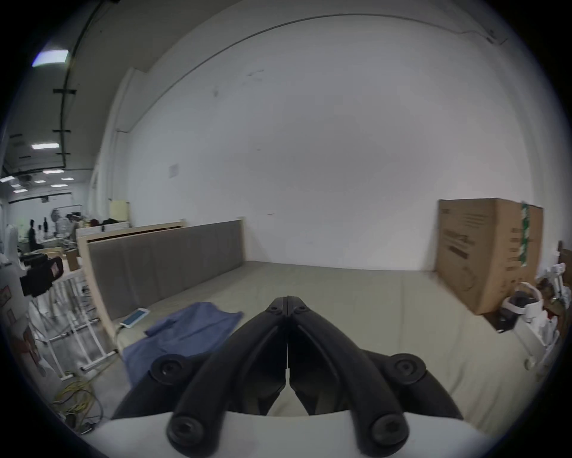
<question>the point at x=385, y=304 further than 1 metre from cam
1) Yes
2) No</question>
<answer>2</answer>
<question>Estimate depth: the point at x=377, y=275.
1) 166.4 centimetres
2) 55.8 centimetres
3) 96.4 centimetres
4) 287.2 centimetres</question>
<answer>3</answer>
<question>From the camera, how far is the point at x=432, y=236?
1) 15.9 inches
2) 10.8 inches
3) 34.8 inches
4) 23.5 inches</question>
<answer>3</answer>
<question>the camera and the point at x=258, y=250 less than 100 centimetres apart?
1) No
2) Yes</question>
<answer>1</answer>
